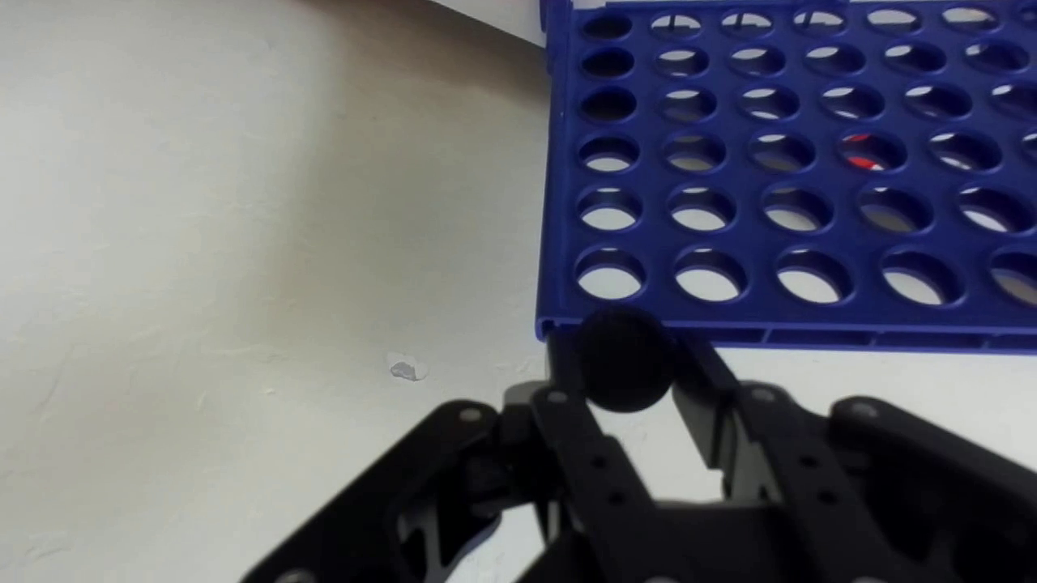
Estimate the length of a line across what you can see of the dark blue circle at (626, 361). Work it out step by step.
Physical size: about 2.9 cm
Edge pixels: (614, 307), (638, 410)
Size in the image = sqrt((638 - 614)^2 + (410 - 307)^2) = 106 px
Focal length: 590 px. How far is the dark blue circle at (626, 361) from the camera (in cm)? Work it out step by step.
Depth = focal length * physical size / size in the image = 590 * 2.9 / 106 = 16.1 cm
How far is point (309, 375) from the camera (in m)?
0.270
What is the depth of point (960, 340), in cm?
19.5
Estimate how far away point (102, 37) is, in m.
0.311
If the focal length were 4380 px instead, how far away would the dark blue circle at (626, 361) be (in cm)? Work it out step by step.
Depth = focal length * physical size / size in the image = 4380 * 2.9 / 106 = 119.8 cm
